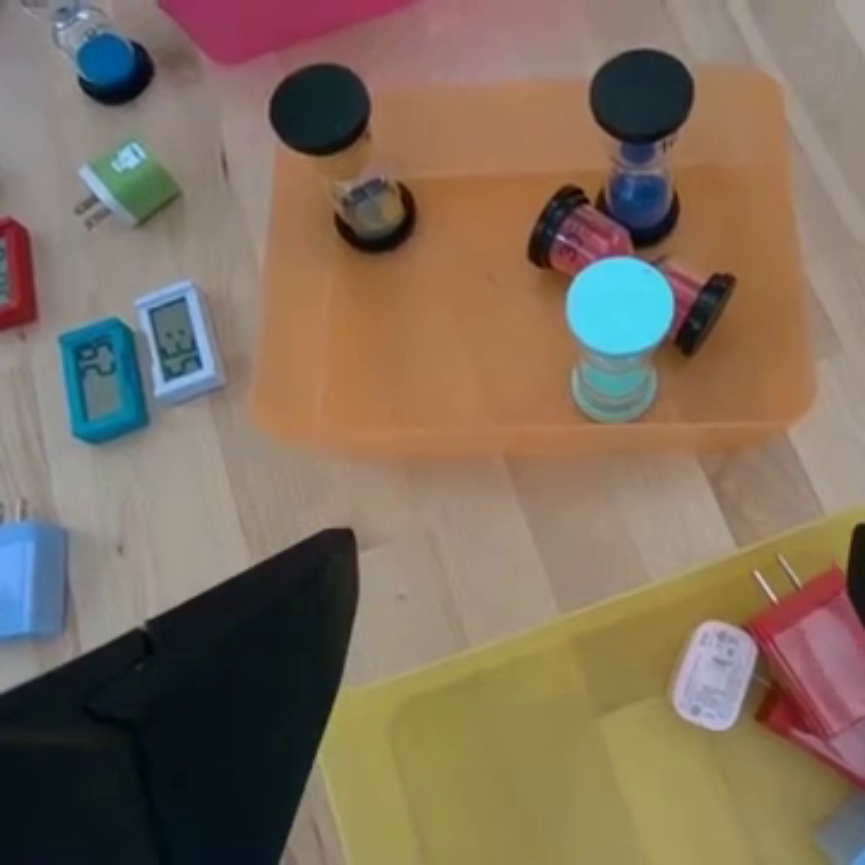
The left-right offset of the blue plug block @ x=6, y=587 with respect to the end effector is 10.7 inches to the left.
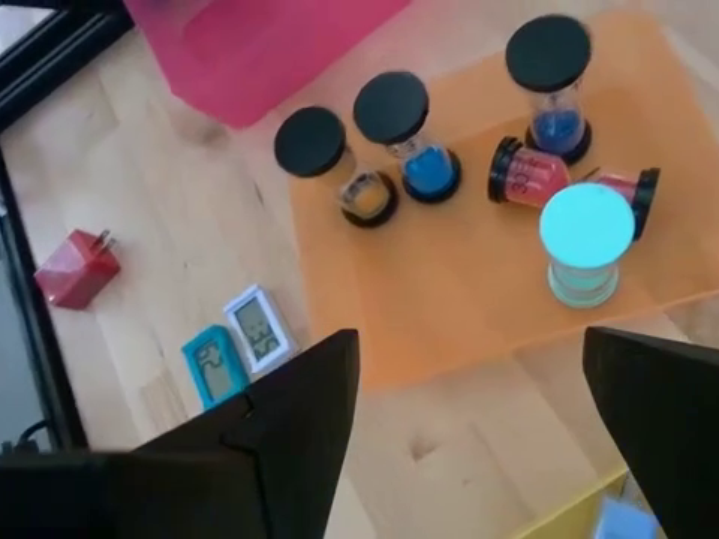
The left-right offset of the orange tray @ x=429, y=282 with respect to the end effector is 0.5 inches to the left.
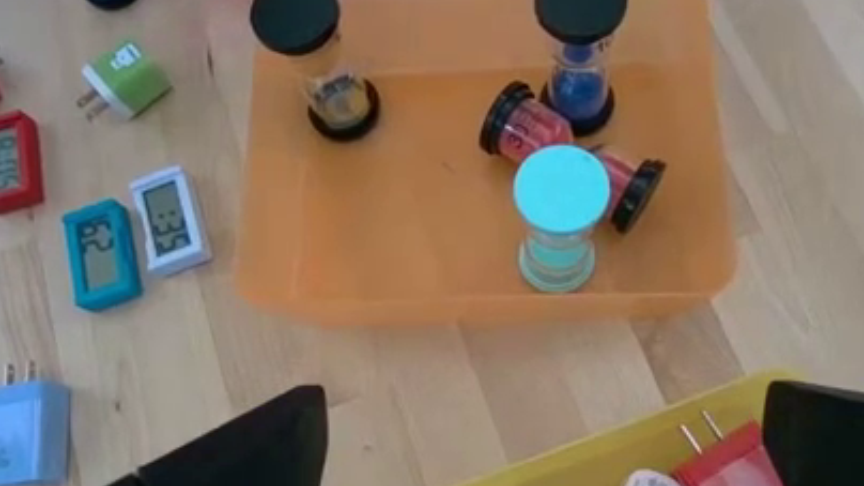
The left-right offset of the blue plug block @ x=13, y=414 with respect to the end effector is 10.8 inches to the left.
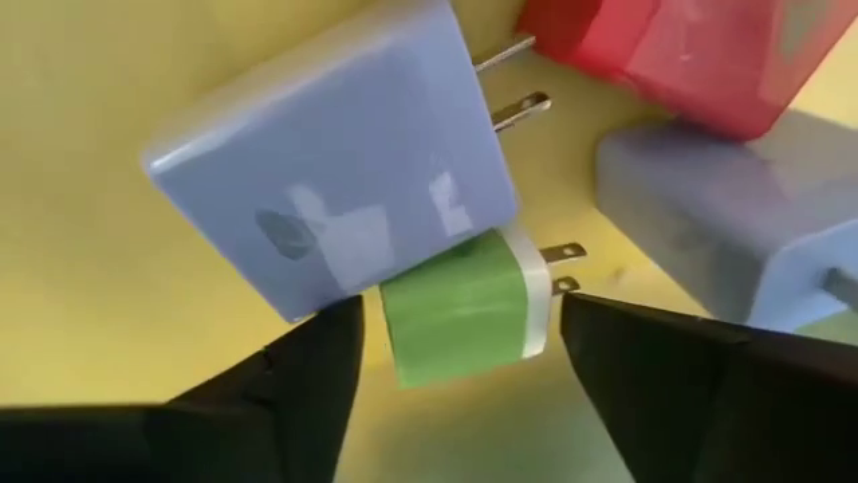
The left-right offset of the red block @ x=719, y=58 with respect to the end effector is 1.7 inches to the right.
